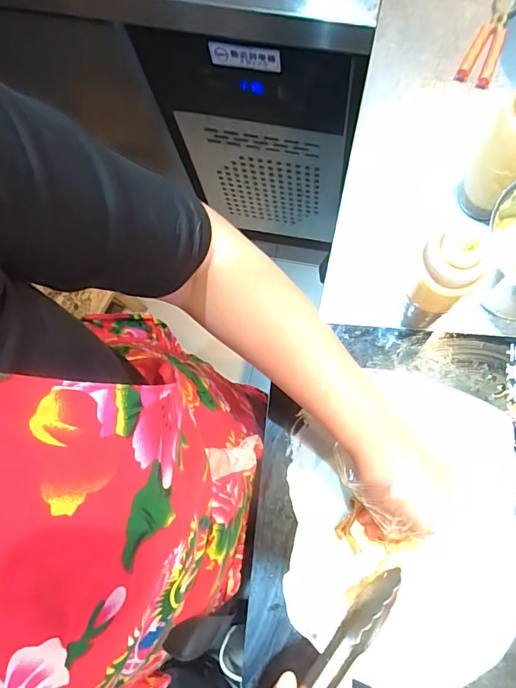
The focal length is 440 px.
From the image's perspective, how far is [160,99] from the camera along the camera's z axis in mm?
884

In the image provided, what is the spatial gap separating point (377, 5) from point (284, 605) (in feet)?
2.573

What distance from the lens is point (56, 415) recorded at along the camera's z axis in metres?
0.185

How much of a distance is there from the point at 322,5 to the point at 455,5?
0.595 ft

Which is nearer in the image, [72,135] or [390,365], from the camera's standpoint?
[72,135]

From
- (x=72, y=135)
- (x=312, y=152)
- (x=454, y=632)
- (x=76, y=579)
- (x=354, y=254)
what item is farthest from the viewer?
(x=312, y=152)

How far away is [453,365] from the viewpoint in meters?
0.485

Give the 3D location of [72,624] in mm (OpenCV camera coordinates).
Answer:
(-78, 119, 181)

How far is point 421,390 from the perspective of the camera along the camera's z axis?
1.574 feet

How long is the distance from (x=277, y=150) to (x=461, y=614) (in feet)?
2.868

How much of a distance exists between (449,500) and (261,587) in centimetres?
22.2

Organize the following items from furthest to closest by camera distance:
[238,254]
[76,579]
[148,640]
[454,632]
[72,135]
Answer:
[454,632], [238,254], [148,640], [72,135], [76,579]

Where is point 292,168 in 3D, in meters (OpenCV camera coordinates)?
(0.079, -0.367, 0.988)

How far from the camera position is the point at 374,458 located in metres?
0.343

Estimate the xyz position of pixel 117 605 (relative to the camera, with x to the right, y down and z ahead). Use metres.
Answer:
(-0.065, 0.123, 0.200)

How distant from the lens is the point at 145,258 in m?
0.297

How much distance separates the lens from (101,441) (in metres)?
0.199

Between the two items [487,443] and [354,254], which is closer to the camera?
[487,443]

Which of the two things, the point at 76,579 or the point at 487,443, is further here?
the point at 487,443

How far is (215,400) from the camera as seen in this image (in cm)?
46.7

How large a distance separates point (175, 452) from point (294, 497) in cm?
24.7

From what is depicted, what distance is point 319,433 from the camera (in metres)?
0.474

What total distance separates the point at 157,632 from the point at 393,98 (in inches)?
26.42
